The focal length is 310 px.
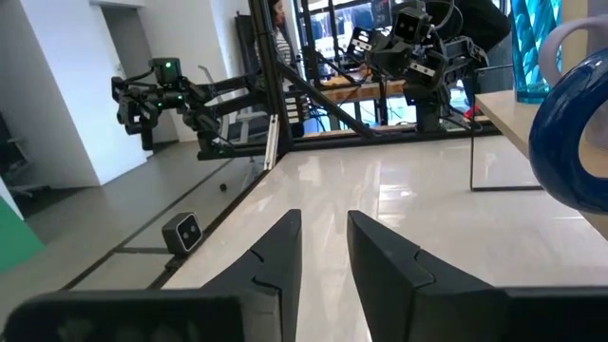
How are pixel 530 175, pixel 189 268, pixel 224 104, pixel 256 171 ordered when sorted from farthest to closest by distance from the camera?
pixel 224 104
pixel 256 171
pixel 530 175
pixel 189 268

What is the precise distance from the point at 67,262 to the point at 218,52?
281.5 cm

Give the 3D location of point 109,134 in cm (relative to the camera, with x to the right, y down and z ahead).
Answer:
(-238.8, -44.9, 379.1)

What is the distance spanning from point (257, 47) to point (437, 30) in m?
0.40

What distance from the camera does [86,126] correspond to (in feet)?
11.69

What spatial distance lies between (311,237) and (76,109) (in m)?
4.06

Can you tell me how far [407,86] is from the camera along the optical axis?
691 millimetres

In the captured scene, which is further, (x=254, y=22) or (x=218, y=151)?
(x=218, y=151)

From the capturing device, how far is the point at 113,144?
3.84 metres

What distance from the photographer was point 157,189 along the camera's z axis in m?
3.17

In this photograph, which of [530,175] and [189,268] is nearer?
[189,268]

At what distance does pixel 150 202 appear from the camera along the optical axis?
2.88 metres

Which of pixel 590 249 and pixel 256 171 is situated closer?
pixel 590 249

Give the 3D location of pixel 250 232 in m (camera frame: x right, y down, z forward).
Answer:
(-0.079, 0.092, 0.464)

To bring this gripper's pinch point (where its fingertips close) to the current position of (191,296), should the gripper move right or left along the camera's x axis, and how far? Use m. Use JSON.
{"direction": "left", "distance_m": 0.023}

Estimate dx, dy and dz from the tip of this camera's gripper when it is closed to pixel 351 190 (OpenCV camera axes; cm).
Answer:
(7.5, 1.6, 42.8)

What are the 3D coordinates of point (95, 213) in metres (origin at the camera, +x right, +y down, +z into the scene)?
(-1.948, 0.399, 2.876)

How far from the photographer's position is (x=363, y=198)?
0.50m

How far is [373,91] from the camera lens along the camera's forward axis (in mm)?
1637

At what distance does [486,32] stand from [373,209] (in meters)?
0.44

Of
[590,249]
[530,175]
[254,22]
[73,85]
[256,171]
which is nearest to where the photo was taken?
[590,249]

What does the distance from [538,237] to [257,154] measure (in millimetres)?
646

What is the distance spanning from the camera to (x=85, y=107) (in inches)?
139.33

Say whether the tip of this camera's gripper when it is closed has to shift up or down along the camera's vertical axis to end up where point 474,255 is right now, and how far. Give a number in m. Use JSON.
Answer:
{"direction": "down", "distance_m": 0.073}

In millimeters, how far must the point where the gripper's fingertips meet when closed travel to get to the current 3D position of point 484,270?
277

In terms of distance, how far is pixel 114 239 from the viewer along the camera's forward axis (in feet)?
7.57

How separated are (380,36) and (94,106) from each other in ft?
13.33
